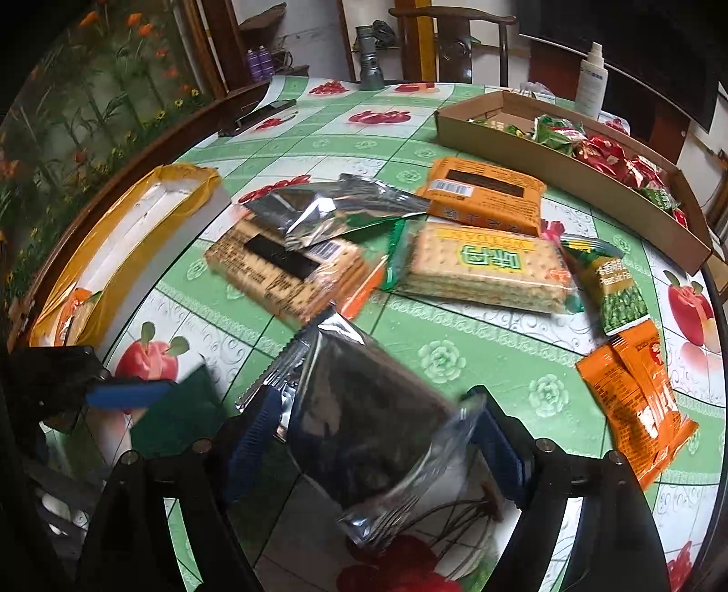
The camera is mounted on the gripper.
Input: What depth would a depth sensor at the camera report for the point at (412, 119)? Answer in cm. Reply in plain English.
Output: Relative to the camera, the point at (412, 119) sits at a depth of 30.2 cm.
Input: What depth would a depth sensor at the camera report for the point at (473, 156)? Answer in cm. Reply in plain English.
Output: Relative to the camera, the point at (473, 156) sits at a depth of 23.1 cm.
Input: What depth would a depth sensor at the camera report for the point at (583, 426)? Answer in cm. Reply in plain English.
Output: Relative to the camera, the point at (583, 426) sits at a depth of 9.9 cm.
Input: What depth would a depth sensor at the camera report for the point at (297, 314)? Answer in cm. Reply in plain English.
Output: Relative to the camera, the point at (297, 314) sits at a depth of 13.2 cm.
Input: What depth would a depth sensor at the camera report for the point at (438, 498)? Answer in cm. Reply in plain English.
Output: Relative to the camera, the point at (438, 498) sits at a depth of 9.6 cm.
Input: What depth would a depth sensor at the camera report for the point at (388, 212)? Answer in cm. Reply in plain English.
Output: Relative to the camera, the point at (388, 212) sits at a depth of 16.1 cm.
